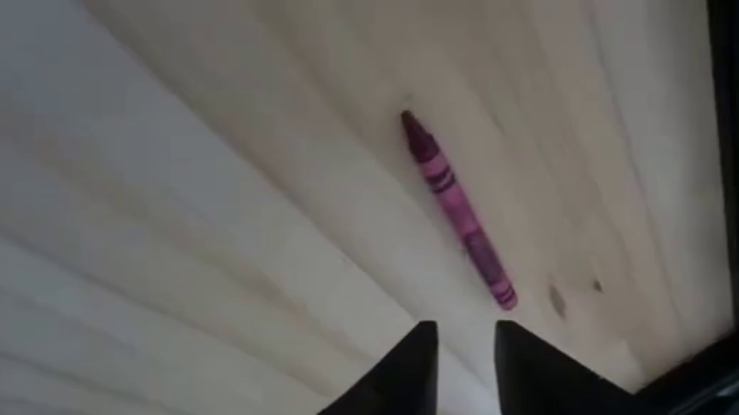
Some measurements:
Q1. Distance the end effector must still advance to draw level with the red-pink crayon?
A1. 5.3 cm

Q2. In the wrist camera image, does the gripper need to move up or down to point straight at the red-pink crayon?
A2. Up

